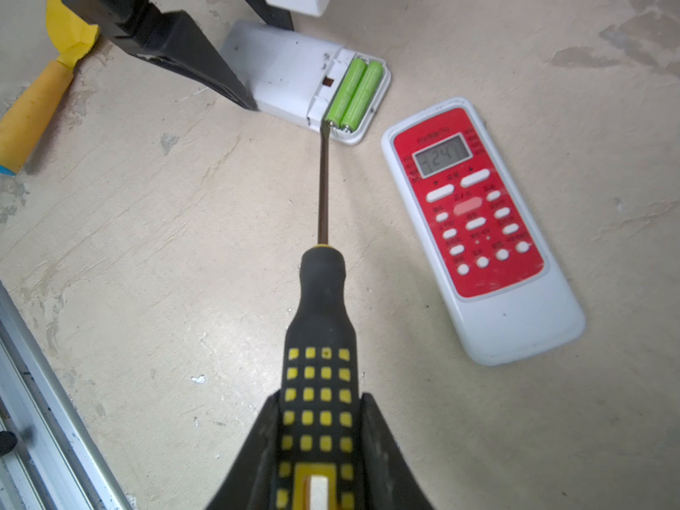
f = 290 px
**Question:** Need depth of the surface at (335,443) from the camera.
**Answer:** 7.2 cm

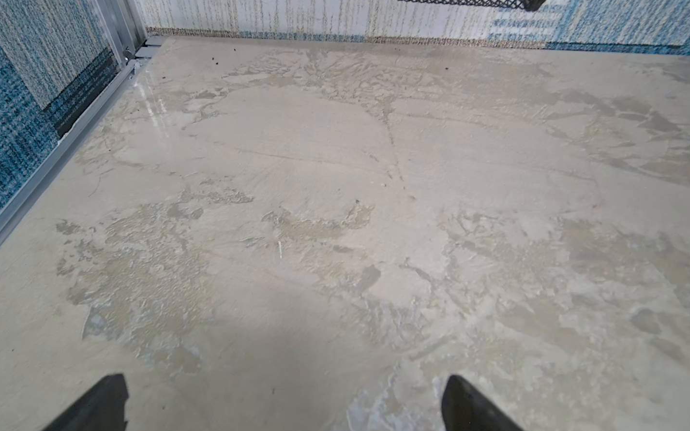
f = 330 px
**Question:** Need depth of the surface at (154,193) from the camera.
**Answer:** 21.5 cm

